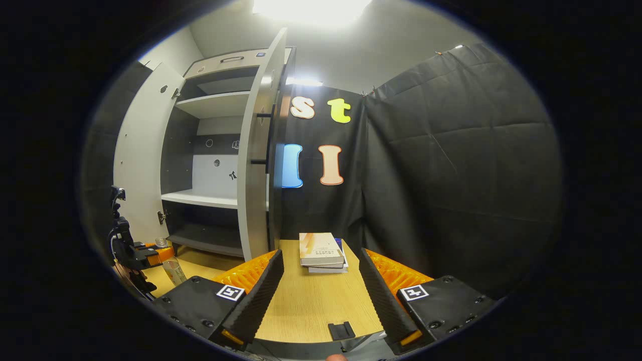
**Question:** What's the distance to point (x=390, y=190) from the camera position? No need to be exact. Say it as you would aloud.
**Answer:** Nine hundred five millimetres.

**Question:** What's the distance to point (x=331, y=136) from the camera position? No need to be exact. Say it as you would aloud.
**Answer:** One thousand one hundred sixteen millimetres.

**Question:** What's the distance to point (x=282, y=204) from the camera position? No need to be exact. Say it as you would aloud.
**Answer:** Nine hundred fifty-three millimetres.

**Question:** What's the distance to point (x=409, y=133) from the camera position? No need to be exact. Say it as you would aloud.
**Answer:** Seven hundred fifty-five millimetres.

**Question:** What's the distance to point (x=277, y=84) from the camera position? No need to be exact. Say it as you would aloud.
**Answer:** Four hundred eight millimetres.

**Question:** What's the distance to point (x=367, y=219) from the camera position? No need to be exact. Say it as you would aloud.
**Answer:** One thousand sixty-one millimetres.

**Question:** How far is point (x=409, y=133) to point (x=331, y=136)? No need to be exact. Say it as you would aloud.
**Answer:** Five hundred fifty-six millimetres.

